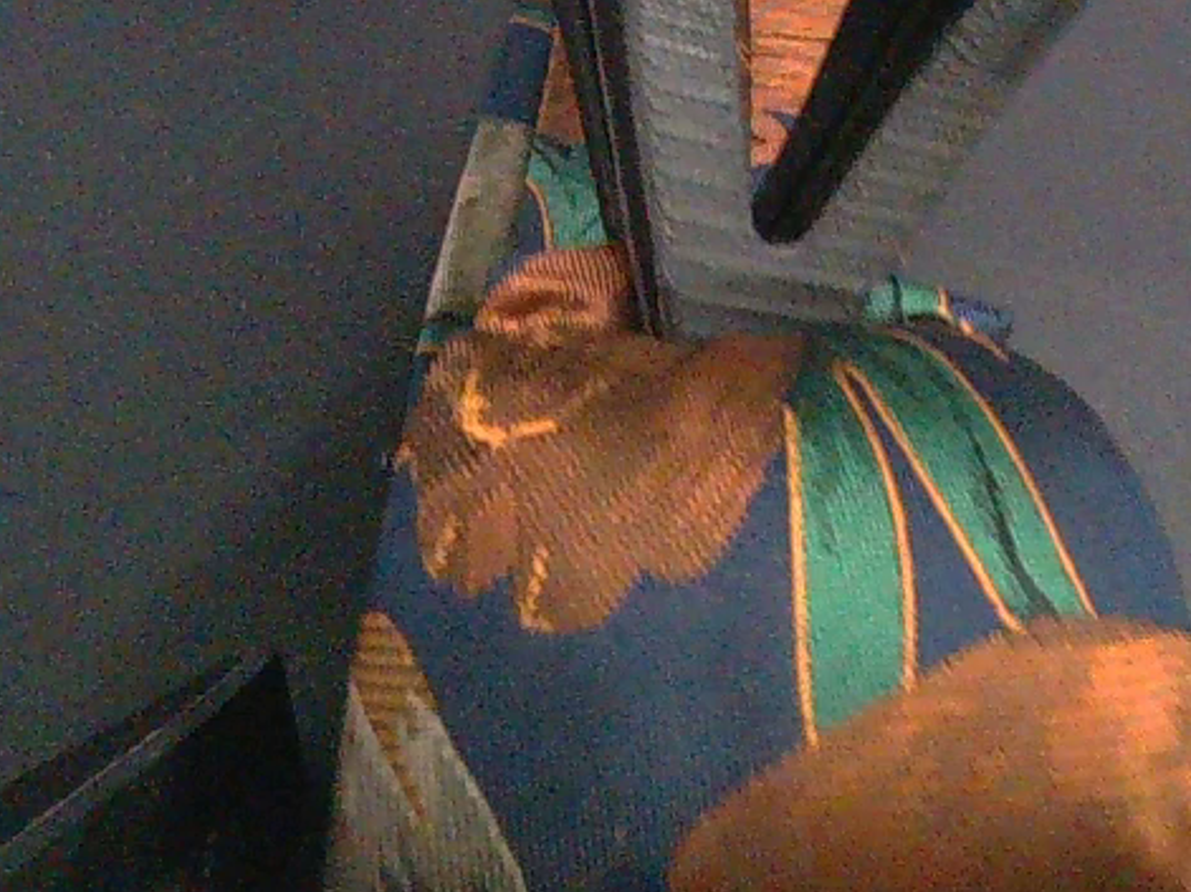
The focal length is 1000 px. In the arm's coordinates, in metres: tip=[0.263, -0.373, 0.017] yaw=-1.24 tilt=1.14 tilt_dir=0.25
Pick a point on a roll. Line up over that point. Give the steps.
Roll: pixel (825, 627)
Going straight down, the gripper lands at: (678, 721)
Error right in the picture: about 0.005 m
Error up in the picture: about -0.005 m (measured in the arm's xy plane; from this camera angle, the point appears above the landing spot)
Picture right, in the arm's axes = (cos(yaw), sin(yaw)) = (cos(-1.24), sin(-1.24)) = (0.325, -0.946)
Picture up, in the arm's axes = (-sin(yaw), cos(yaw)) = (0.946, 0.325)
Move = error right * picture right + error up * picture up = 0.005 * (0.325, -0.946) + (-0.005) * (0.946, 0.325) = (-0.003, -0.006) m
Target = tip + move = (0.263, -0.373) + (-0.003, -0.006) = (0.260, -0.379) m
Length of the move = sqrt((-0.003)^2 + (-0.006)^2) = 0.007 m
Lined up before the move (within 0.02 m)? 0.007 < 0.02, so yes
